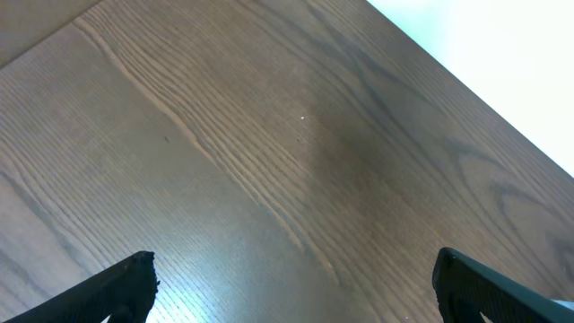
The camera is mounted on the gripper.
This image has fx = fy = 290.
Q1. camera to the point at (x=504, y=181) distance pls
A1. Its depth is about 430 millimeters.

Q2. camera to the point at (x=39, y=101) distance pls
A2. Its depth is about 381 millimeters.

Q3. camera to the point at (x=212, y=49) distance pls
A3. Its depth is about 427 millimeters.

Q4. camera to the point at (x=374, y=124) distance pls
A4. Its depth is about 428 millimeters.

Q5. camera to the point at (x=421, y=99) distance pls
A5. Its depth is about 447 millimeters.

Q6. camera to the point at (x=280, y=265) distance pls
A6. Its depth is about 368 millimeters.

